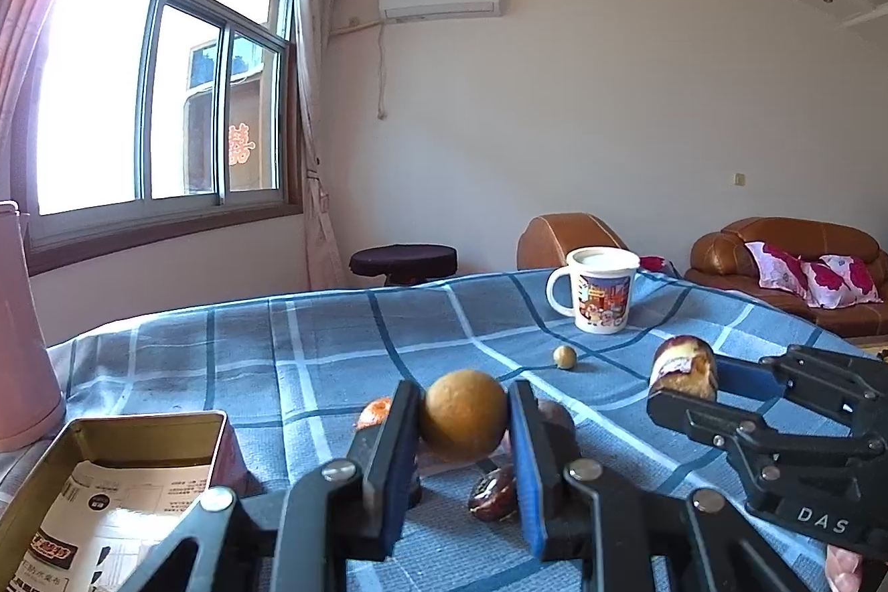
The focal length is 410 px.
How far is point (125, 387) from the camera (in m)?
0.32
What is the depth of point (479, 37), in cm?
231.8
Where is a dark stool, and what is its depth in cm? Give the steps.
Pixel: (405, 263)
Endpoints: (349, 265), (457, 265)
Apparent size = 457 - 349 = 108 px
Real size ~ 59.4 cm
Distance from the camera = focal length * real size / apparent size = 410 * 59.4 / 108 = 225.5 cm
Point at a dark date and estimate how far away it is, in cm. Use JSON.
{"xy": [494, 494], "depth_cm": 20.2}
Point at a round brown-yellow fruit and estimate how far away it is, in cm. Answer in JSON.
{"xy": [464, 415], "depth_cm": 10.5}
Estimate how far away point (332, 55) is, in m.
2.39
